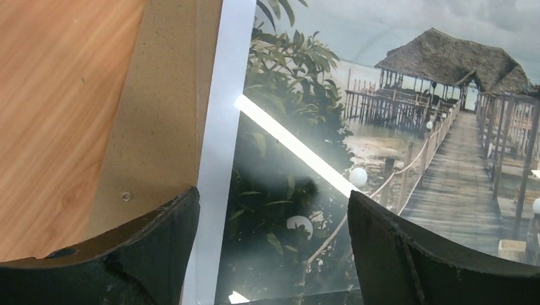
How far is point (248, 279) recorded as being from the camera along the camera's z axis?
16.2cm

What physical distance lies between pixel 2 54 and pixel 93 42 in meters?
0.037

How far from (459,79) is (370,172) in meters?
0.082

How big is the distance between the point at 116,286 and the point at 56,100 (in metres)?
0.108

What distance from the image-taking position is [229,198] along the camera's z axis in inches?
6.21

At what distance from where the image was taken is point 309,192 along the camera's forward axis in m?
0.167

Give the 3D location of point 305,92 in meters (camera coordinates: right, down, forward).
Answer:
(0.019, -0.032, 0.164)

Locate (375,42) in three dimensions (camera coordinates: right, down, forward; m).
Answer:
(0.060, -0.062, 0.172)

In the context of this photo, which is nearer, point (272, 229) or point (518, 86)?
point (272, 229)

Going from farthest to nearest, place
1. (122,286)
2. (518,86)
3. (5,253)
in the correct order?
(518,86) → (5,253) → (122,286)

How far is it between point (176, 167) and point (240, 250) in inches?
2.14

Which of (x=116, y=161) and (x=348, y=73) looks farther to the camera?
(x=348, y=73)

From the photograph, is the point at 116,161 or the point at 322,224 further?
the point at 322,224

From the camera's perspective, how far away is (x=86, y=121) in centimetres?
14.3

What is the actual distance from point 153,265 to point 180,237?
2.6 centimetres

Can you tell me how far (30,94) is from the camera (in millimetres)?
137

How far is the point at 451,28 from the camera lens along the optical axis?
18.3cm

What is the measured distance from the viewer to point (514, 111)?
19.7cm

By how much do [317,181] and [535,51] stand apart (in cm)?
17.3

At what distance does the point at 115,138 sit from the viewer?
5.74 inches

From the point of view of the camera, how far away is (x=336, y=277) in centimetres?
17.3

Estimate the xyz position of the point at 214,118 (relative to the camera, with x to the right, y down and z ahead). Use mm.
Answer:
(-28, -17, 154)

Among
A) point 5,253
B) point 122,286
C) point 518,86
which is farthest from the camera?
point 518,86
